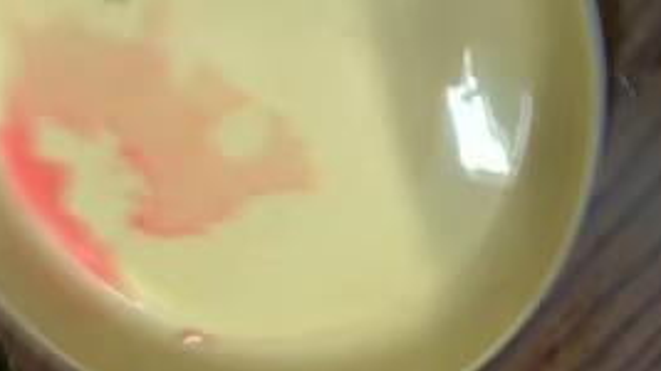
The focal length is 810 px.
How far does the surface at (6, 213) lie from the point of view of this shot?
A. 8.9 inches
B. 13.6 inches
A
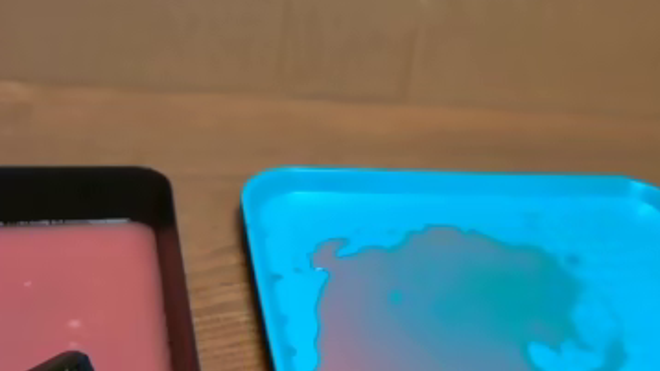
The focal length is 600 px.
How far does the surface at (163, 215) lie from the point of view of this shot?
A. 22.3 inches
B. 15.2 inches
B
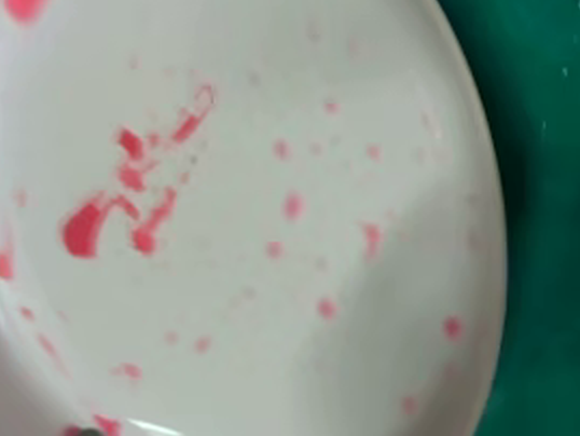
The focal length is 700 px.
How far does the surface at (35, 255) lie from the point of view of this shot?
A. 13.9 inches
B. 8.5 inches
B
